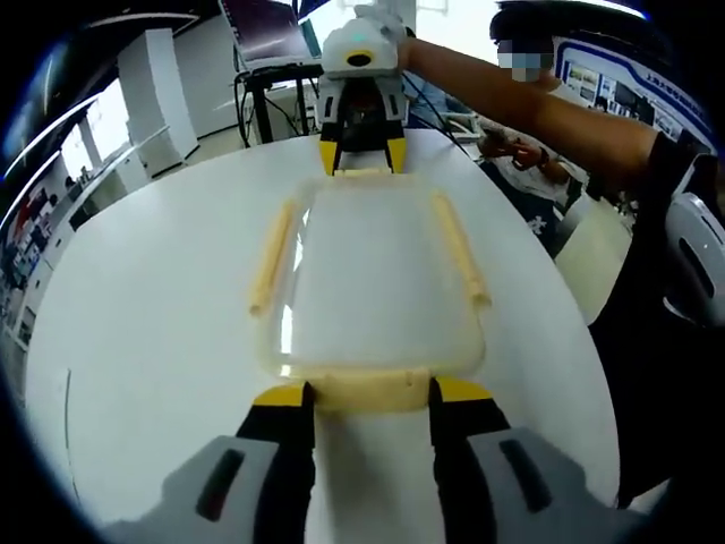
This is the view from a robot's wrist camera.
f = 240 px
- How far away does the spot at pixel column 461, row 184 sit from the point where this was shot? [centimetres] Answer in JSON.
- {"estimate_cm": 25.1}
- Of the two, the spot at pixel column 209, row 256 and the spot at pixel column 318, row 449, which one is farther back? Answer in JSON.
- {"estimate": "spot at pixel column 209, row 256"}
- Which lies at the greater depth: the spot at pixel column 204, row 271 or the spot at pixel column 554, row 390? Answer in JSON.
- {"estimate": "spot at pixel column 204, row 271"}
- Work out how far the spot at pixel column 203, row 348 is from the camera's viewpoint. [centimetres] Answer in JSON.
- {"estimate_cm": 13.3}
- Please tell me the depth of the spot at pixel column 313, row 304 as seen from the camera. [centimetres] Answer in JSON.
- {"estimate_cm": 15.3}
